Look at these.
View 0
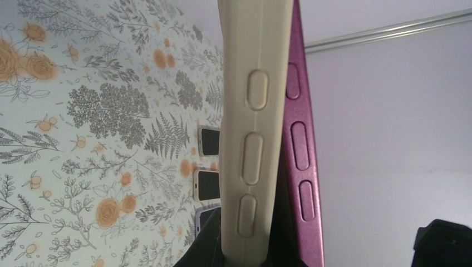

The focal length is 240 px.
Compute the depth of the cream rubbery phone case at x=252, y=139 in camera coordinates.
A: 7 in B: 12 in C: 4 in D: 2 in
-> D
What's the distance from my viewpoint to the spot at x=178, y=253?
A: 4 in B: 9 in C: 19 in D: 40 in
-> C
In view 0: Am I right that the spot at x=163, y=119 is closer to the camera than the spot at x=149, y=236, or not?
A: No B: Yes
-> A
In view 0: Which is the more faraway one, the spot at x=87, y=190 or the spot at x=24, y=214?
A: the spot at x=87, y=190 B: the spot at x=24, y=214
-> A
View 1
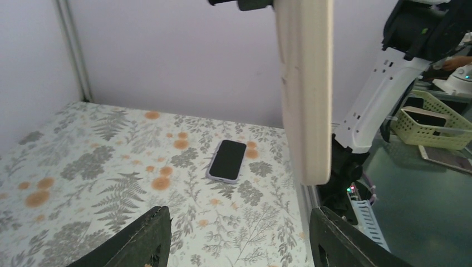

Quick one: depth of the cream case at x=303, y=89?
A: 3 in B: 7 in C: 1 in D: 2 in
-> A
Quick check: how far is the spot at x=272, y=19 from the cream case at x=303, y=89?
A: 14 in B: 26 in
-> B
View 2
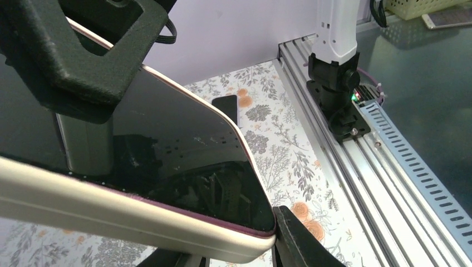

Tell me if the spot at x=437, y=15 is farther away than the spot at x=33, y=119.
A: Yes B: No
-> A
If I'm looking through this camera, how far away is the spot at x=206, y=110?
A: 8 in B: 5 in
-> B
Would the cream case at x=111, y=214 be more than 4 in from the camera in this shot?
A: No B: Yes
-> A
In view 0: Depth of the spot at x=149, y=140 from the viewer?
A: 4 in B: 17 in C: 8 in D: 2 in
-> B
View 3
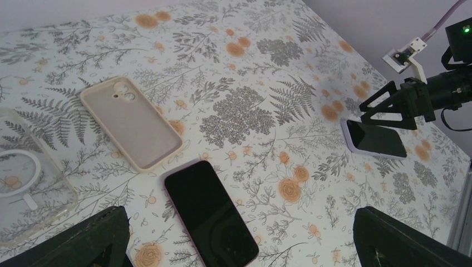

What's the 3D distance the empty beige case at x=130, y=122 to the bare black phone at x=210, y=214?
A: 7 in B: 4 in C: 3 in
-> A
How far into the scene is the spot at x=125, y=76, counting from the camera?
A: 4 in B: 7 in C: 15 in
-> C
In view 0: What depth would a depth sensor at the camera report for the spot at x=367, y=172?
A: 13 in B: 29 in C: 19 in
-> B
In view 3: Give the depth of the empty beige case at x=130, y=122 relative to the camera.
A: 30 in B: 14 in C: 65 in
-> B
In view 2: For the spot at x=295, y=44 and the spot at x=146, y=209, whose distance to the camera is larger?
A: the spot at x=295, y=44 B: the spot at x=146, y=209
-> A
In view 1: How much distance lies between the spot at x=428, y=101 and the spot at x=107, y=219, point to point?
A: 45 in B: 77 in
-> A
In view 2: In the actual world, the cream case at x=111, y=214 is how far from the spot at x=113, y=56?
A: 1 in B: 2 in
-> B
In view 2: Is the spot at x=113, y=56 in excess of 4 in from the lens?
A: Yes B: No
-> B
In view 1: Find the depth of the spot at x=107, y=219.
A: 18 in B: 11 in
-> A
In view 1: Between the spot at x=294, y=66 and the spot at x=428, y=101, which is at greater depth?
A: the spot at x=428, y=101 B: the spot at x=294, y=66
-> A
